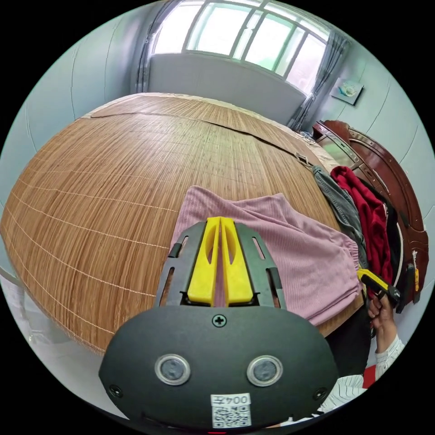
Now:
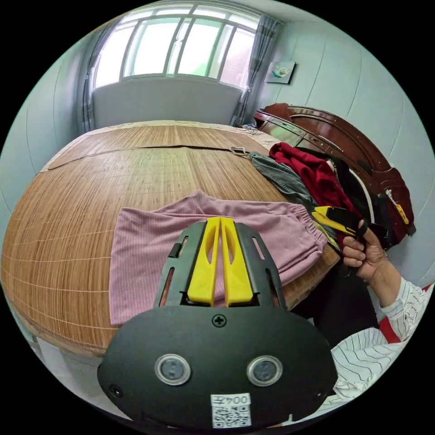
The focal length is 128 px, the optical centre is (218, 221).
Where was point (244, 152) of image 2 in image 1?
[307, 162]
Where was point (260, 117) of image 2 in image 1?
[319, 129]
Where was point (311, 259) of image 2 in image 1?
[350, 299]
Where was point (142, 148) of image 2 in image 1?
[206, 122]
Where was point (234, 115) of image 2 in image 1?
[292, 118]
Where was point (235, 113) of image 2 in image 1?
[294, 116]
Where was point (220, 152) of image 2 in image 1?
[286, 154]
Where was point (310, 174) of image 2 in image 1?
[367, 212]
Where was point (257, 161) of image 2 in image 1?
[321, 177]
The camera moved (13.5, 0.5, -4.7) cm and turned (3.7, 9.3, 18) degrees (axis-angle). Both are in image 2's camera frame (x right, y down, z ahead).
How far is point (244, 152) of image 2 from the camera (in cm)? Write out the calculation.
Same point in image 1: (307, 162)
Lens distortion: too large to triangulate
Depth ≈ 77.3 cm
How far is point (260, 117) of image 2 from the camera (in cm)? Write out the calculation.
Same point in image 1: (319, 129)
Lens distortion: too large to triangulate
Depth ≈ 154.0 cm
